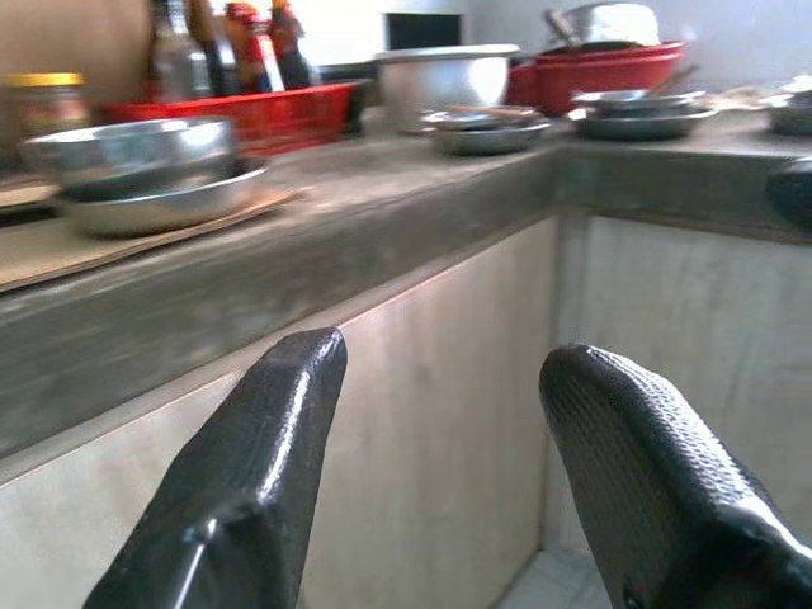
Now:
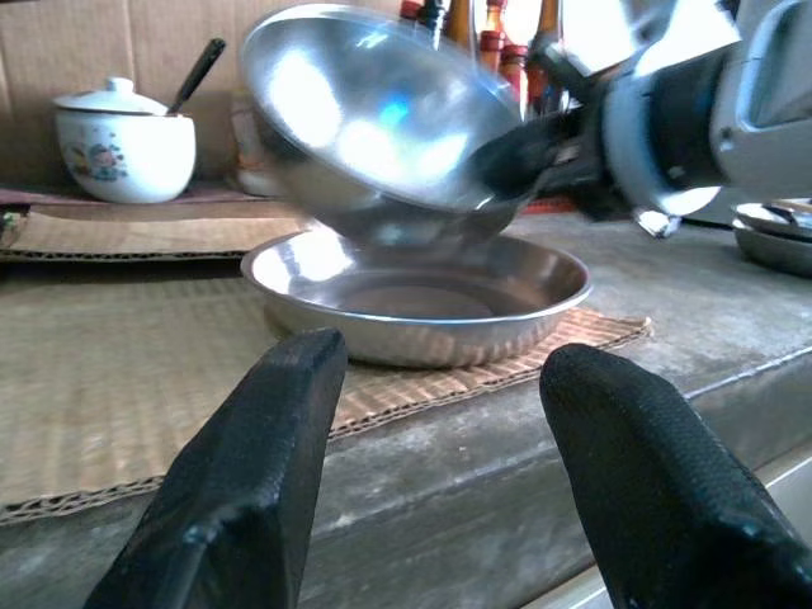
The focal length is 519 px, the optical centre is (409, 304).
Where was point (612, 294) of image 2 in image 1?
[320, 185]
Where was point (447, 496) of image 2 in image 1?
[169, 276]
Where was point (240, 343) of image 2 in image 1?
[49, 244]
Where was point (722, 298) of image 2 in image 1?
[394, 175]
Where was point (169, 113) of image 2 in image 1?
out of view
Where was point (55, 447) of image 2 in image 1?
out of view
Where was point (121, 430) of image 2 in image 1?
out of view
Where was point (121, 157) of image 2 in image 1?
out of view
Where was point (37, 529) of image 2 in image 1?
out of view
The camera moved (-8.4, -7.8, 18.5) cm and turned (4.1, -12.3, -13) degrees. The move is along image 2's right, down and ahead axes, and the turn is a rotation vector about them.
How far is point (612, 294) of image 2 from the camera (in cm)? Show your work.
Match in image 1: (320, 185)
Lens distortion: small
Without the rotation = (320, 185) rotated by (-4.1, 12.3, 13) degrees = (456, 220)
Disparity in x = 456 - 612 = -156 px
Pixels from centre = 456 - 409 = 47 px
Depth = (focal length · move right - pixels from centre · move ahead) / disparity = (519 · (-8.4) - 47 · 18.5) / (-156) = (-4359.6 - 869.5) / (-156) = -5229.1 / (-156) = 33.5 cm
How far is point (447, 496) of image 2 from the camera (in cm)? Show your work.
Match in image 1: (169, 276)
Lens distortion: small
Without the rotation = (169, 276) rotated by (-4.1, 12.3, 13) degrees = (301, 276)
Disparity in y = 276 - 496 = -220 px
Pixels from centre = 276 - 304 = -28 px
Depth = (focal length · move down - pixels from centre · move ahead) / disparity = (519 · (-7.8) - (-28) · 18.5) / (-220) = (-4048.2 - (-518)) / (-220) = -3530.2 / (-220) = 16.0 cm
